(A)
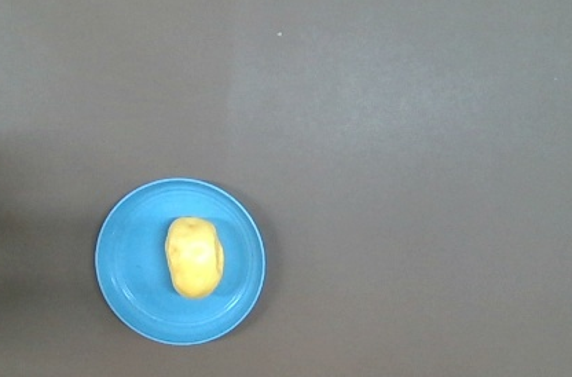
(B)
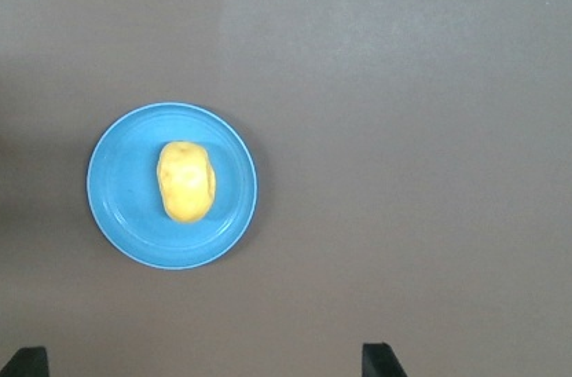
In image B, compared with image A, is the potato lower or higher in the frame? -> Higher
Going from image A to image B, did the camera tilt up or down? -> Down
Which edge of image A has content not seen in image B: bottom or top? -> Top
